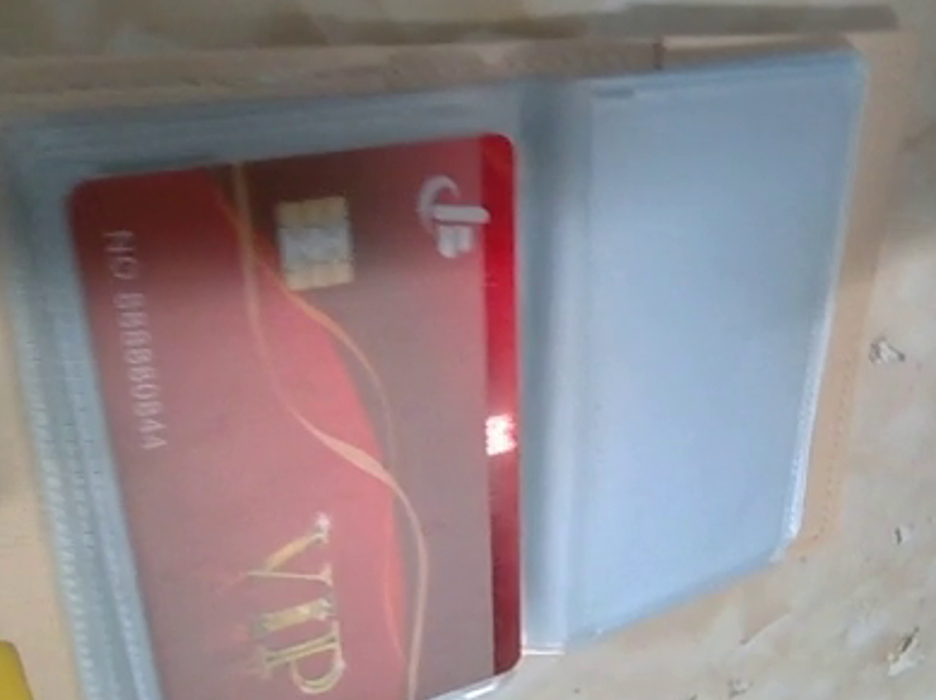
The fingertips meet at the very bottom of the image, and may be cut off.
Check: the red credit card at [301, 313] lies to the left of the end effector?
Yep

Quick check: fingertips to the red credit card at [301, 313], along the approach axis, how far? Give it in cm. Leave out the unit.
4.0

